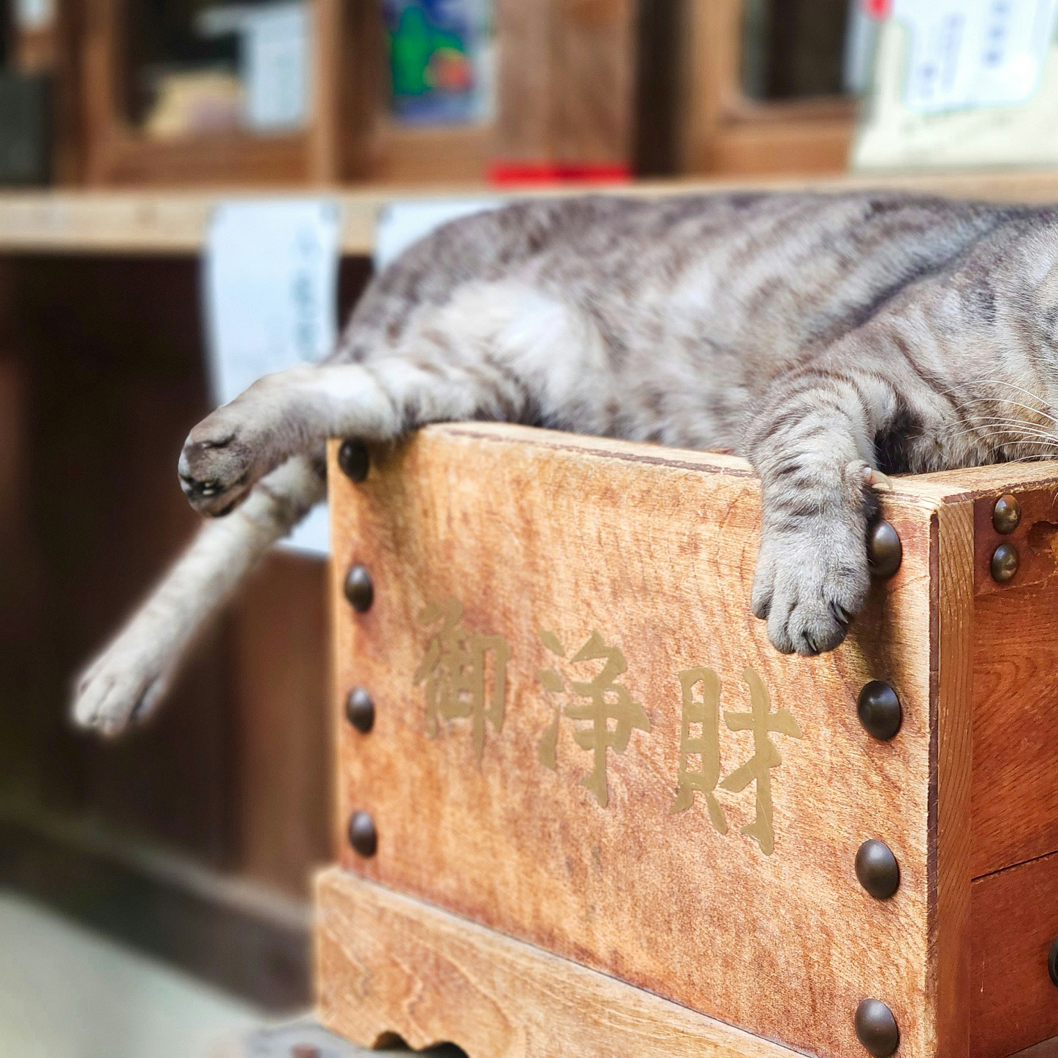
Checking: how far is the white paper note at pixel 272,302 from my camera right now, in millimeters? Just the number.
1590
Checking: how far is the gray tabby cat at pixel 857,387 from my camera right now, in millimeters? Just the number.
1082
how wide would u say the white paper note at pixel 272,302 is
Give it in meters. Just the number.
0.094
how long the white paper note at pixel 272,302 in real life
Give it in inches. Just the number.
9.7
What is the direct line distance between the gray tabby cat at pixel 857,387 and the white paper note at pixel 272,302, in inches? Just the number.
25.5
